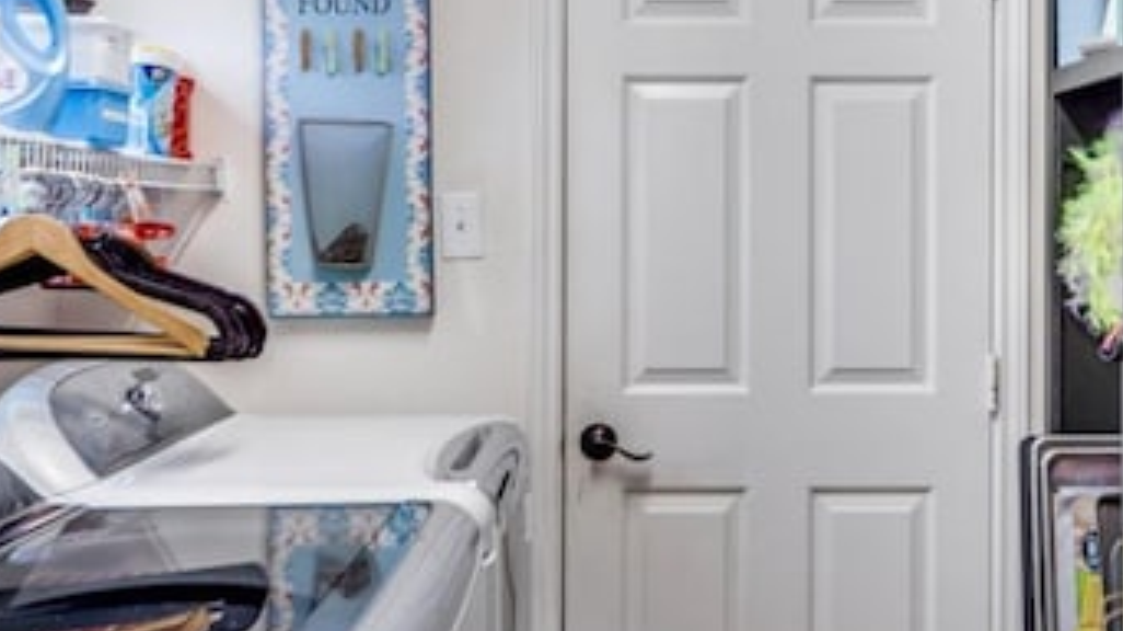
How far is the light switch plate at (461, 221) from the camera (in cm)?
239.8
